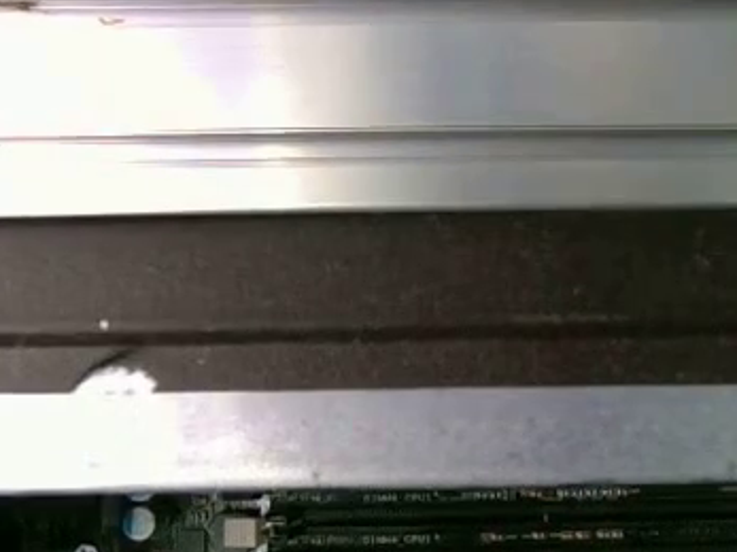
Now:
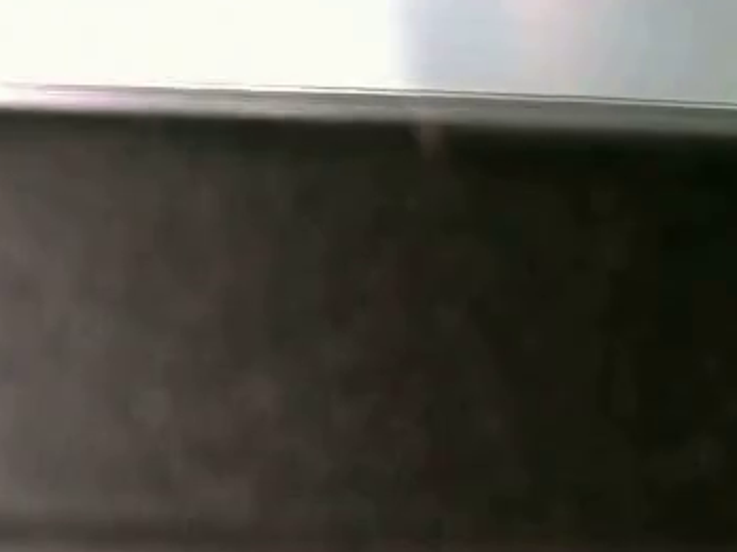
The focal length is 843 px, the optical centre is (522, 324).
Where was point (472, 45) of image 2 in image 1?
[530, 87]
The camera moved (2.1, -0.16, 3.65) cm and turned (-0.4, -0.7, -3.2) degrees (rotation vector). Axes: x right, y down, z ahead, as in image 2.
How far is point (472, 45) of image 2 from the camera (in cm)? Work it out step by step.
Same point in image 1: (530, 87)
Lens distortion: small
With the camera's turn undone = (530, 87) rotated by (0.4, 0.7, 3.2) degrees = (554, 82)
Disparity in x = 554 - 472 = 82 px
Pixels from centre = 554 - 522 = 32 px
Depth = (focal length * move right - pixels from centre * move ahead) / disparity = (843 * 2.1 - 32 * 3.65) / 82 = (1770.3 - 116.8) / 82 = 1653.5 / 82 = 20.2 cm
